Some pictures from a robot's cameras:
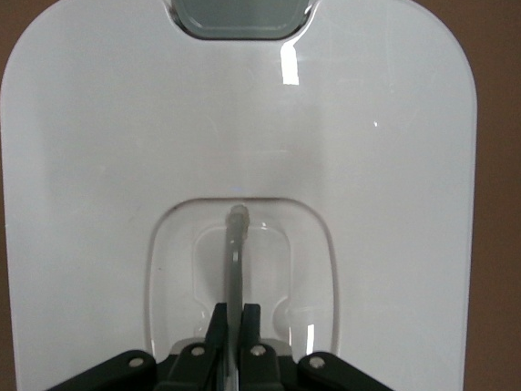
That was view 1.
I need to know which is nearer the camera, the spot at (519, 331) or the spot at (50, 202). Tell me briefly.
Looks like the spot at (50, 202).
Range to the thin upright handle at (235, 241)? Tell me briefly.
16.4 centimetres or so.
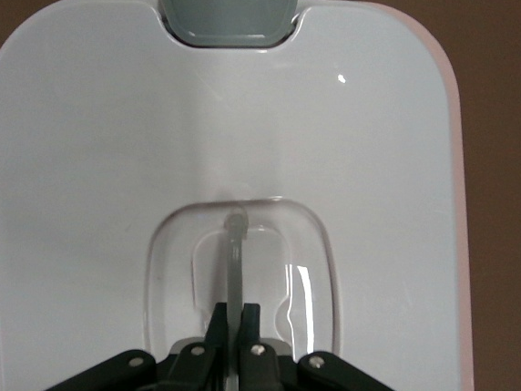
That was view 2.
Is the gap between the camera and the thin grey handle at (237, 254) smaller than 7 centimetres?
no
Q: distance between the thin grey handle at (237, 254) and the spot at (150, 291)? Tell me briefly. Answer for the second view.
Looks like 4.7 centimetres.
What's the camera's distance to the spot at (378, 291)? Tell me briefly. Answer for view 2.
Estimated at 17.9 centimetres.
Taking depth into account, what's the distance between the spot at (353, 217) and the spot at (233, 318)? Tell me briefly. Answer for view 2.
Just about 7.7 centimetres.
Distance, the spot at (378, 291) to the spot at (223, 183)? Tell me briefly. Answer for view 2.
Straight line: 9.6 centimetres.
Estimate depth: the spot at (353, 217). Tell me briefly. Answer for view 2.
Somewhere near 17.8 centimetres.
